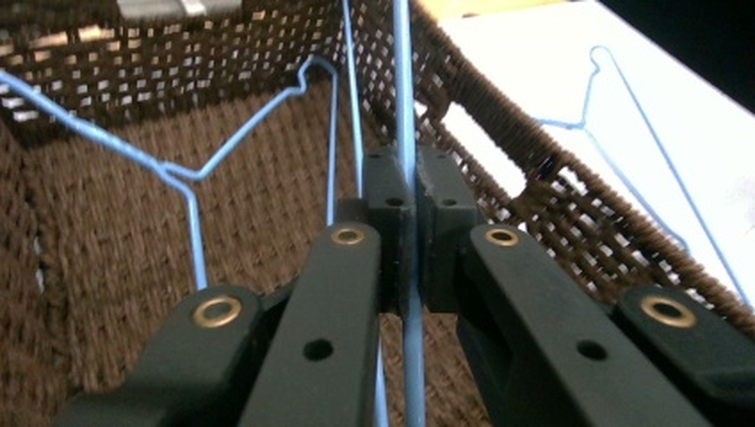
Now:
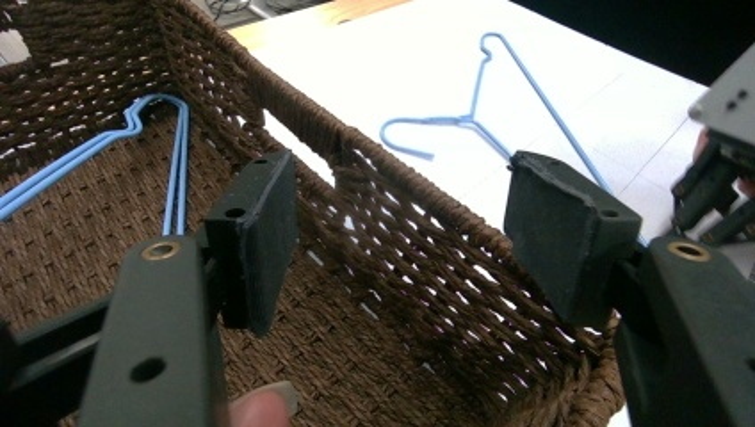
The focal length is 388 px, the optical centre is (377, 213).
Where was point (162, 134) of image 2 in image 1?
[318, 97]
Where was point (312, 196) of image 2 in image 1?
[485, 196]
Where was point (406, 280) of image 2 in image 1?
hidden
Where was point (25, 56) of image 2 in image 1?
[237, 1]
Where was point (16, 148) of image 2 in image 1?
[195, 83]
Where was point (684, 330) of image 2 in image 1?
on the gripper
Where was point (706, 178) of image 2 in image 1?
out of view
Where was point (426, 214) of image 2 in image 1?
[630, 246]
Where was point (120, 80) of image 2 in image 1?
[293, 38]
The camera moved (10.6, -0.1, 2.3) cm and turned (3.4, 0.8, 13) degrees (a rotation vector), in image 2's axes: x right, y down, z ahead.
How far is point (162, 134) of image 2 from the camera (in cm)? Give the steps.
Match in image 1: (318, 97)
Lens distortion: small
Without the rotation = (318, 97) rotated by (-3.4, -0.8, -13) degrees = (292, 138)
Disparity in x = 292 - 162 = 130 px
Pixels from centre = 292 - 377 = -85 px
Depth = (focal length * move right - pixels from centre * move ahead) / disparity = (388 * 10.6 - (-85) * 2.3) / 130 = (4112.8 - (-195.5)) / 130 = 4308.3 / 130 = 33.1 cm
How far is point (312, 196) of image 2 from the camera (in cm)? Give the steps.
Match in image 1: (485, 196)
Lens distortion: small
Without the rotation = (485, 196) rotated by (-3.4, -0.8, -13) degrees = (475, 196)
Disparity in x = 475 - 312 = 163 px
Pixels from centre = 475 - 377 = 98 px
Depth = (focal length * move right - pixels from centre * move ahead) / disparity = (388 * 10.6 - 98 * 2.3) / 163 = (4112.8 - 225.4) / 163 = 3887.4 / 163 = 23.8 cm
